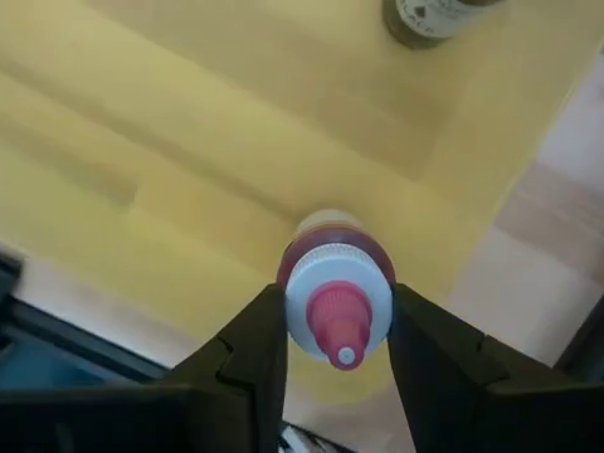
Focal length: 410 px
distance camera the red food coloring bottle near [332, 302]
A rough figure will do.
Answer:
9 centimetres
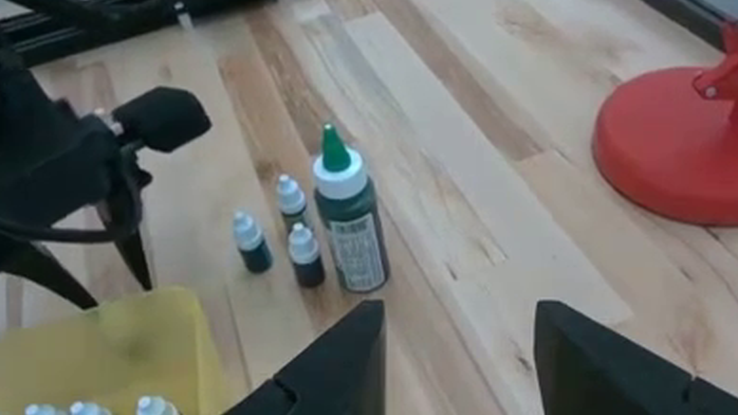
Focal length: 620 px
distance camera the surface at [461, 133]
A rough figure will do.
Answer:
49 centimetres
